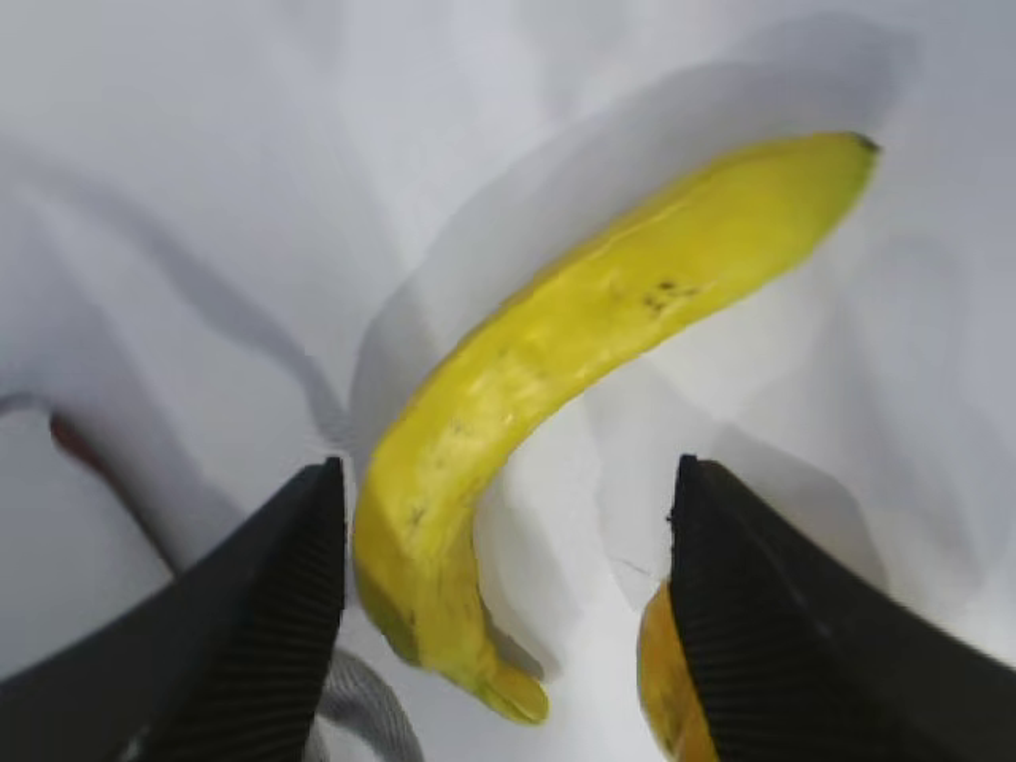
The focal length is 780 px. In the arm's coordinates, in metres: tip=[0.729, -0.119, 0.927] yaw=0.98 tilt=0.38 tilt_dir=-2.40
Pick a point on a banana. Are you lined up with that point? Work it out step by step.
Banana: pixel (589, 335)
Spot straight below the gripper: (611, 358)
Gap right in the image ≈ -0.005 m
Gap up in the image ≈ 0.005 m
Image right, in the arm's axes = (cos(yaw), sin(yaw)) = (cos(0.98), sin(0.98)) = (0.557, 0.830)
Image up, in the arm's axes = (-sin(yaw), cos(yaw)) = (-0.830, 0.557)
Move = gap right × image right + gap up × image up = -0.005 × (0.557, 0.830) + 0.005 × (-0.830, 0.557) = (-0.007, -0.001) m
Target = tip + move = (0.729, -0.119) + (-0.007, -0.001) = (0.722, -0.120) m
Distance to move = √((-0.007)² + (-0.001)²) = 0.007 m
Lined up (within 0.02 m)? 0.007 < 0.02, so yes
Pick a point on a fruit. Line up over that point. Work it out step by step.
Fruit: pixel (661, 681)
Spot straight below the gripper: (611, 358)
Gap right in the image ≈ 0.020 m
Gap up in the image ≈ -0.076 m
Image right, in the arm's axes = (cos(yaw), sin(yaw)) = (cos(0.98), sin(0.98)) = (0.557, 0.830)
Image up, in the arm's axes = (-sin(yaw), cos(yaw)) = (-0.830, 0.557)
Move = gap right × image right + gap up × image up = 0.020 × (0.557, 0.830) + (-0.076) × (-0.830, 0.557) = (0.074, -0.026) m
Target = tip + move = (0.729, -0.119) + (0.074, -0.026) = (0.803, -0.145) m
Distance to move = √(0.074² + (-0.026)²) = 0.078 m
Lined up before the move (within 0.02 m)? 0.078 ≥ 0.02, so no
